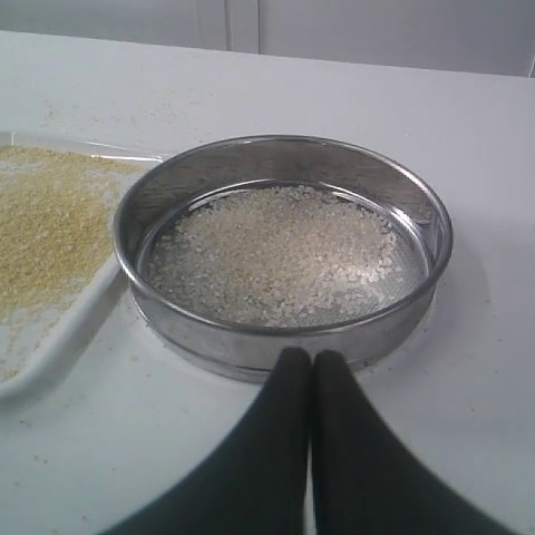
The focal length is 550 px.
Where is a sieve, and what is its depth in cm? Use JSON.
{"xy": [213, 173], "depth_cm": 42.3}
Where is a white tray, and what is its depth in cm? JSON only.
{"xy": [49, 350], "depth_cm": 31.1}
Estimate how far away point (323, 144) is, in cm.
42.8
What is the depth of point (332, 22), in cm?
95.5
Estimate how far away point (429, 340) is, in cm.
34.1
